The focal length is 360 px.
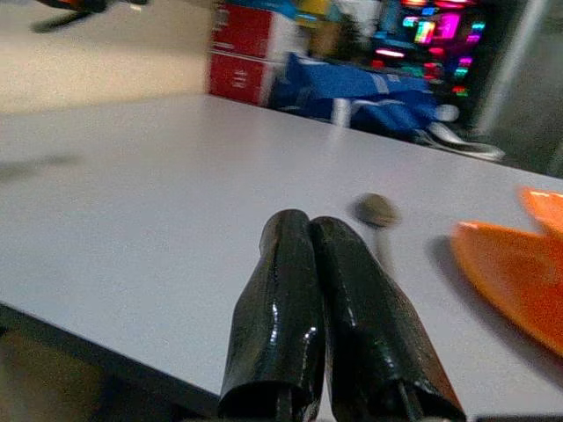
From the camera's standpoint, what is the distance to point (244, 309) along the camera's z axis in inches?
2.52

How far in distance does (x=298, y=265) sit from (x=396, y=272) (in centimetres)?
21.7

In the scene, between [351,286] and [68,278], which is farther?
[68,278]

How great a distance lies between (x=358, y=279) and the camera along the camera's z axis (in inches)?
2.63

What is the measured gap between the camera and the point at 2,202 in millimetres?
260

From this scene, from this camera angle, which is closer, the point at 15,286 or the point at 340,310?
the point at 340,310

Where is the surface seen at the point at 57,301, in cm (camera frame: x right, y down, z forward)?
(-11.5, 4.8, 18.3)

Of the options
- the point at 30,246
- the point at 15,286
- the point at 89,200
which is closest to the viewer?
the point at 15,286

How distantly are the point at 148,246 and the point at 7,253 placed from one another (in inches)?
3.08

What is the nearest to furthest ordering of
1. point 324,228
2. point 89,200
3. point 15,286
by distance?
point 324,228 → point 15,286 → point 89,200

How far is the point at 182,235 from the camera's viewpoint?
26.1 centimetres

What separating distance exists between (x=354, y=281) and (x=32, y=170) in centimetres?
34.6

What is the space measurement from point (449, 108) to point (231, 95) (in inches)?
24.29

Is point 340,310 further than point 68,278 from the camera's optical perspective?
No

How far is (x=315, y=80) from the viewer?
2.605 ft

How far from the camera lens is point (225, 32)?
0.843m

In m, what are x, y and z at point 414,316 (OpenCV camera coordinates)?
(0.025, 0.020, 0.065)

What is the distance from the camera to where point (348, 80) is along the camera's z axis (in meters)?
0.795

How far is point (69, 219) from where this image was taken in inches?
10.02

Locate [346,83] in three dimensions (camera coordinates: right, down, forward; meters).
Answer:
(0.146, -0.279, 0.793)

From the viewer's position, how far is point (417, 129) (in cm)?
82.7

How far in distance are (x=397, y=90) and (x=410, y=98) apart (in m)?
0.039

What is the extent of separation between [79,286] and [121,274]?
2.3 cm
